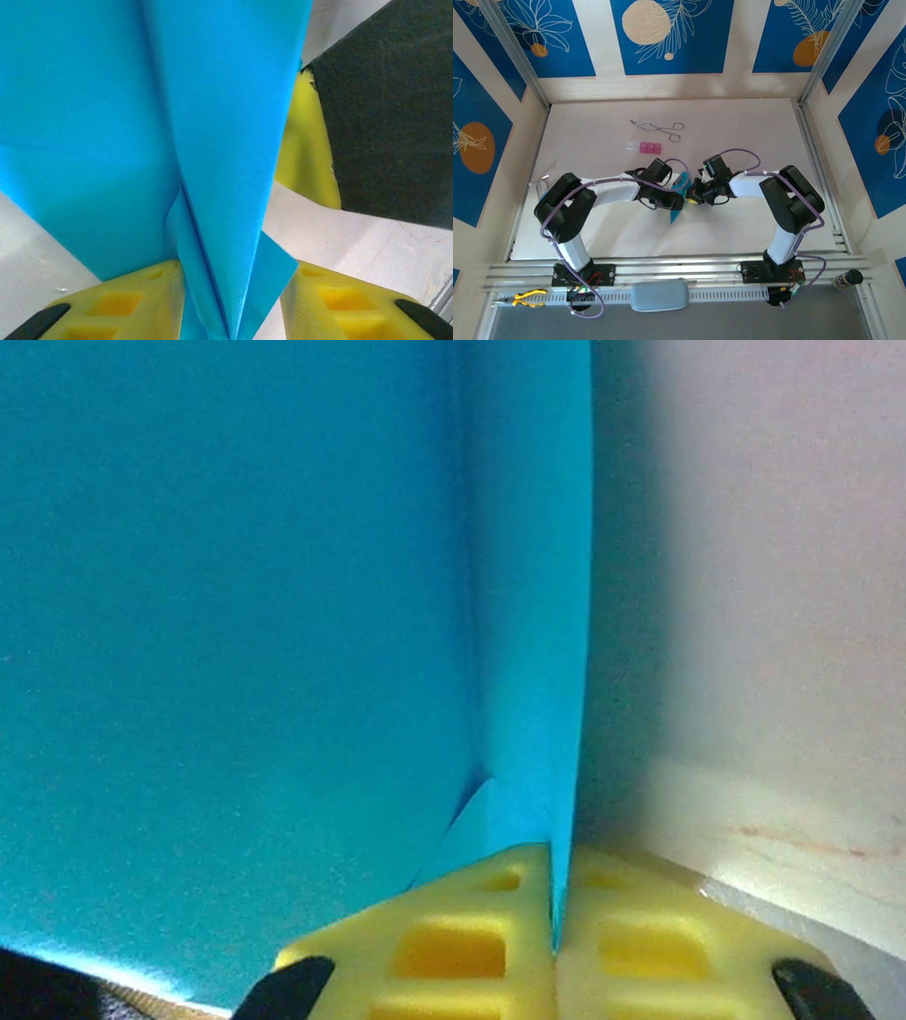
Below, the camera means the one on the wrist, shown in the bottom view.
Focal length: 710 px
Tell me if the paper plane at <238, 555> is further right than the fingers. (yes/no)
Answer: No
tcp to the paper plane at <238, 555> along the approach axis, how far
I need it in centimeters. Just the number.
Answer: 1
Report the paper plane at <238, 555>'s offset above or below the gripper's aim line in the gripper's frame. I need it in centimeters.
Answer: up: 4
